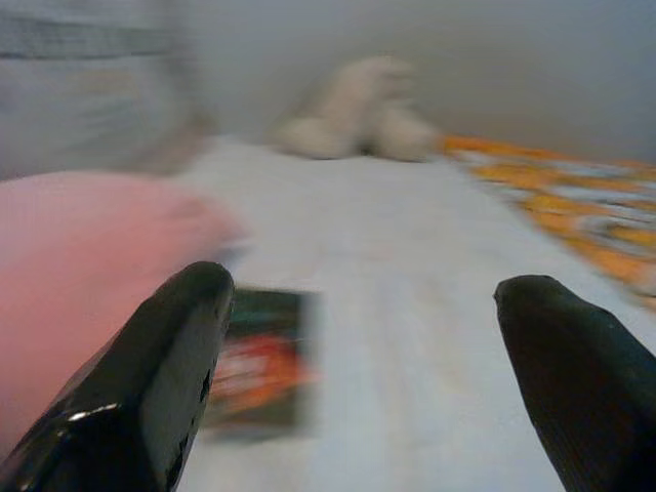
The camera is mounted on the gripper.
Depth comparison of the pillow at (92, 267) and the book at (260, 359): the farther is the book.
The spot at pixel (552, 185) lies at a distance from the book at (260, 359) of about 37 in.
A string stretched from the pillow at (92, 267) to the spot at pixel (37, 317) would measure 2 in.
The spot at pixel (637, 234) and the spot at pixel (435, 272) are 18 in apart.
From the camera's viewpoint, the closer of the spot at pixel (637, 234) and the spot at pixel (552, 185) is the spot at pixel (637, 234).
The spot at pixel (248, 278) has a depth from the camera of 21 in.
